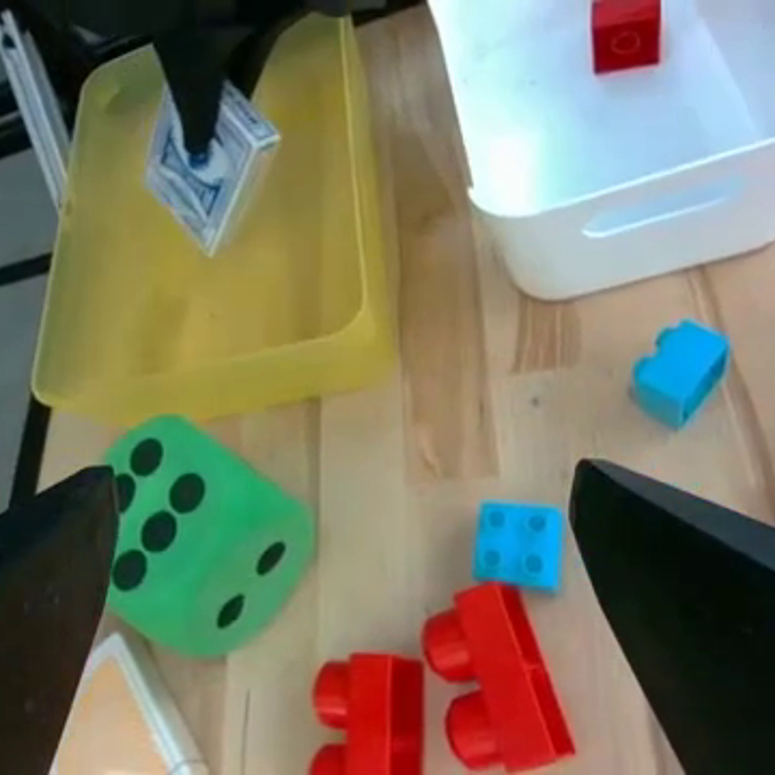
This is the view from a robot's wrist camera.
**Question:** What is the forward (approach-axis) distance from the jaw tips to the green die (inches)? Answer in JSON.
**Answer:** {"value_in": 5.6}

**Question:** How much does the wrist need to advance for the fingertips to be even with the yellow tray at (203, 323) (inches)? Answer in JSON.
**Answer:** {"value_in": 12.4}

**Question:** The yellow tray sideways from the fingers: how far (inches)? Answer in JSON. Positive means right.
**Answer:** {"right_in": -2.6}

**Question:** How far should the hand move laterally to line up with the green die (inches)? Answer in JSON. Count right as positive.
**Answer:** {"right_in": -1.9}

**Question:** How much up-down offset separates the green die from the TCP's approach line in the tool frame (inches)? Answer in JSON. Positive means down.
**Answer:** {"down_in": 3.8}

